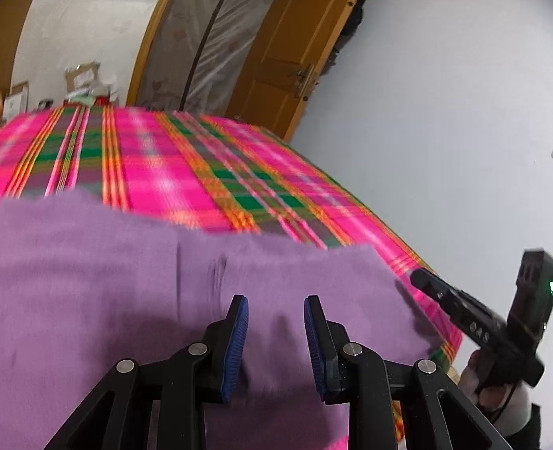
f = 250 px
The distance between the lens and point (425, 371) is 58 mm.
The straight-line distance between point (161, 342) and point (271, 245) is 135 mm.
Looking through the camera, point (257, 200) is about 333 mm away.
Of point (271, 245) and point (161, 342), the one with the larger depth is point (271, 245).
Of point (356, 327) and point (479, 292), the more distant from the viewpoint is point (479, 292).
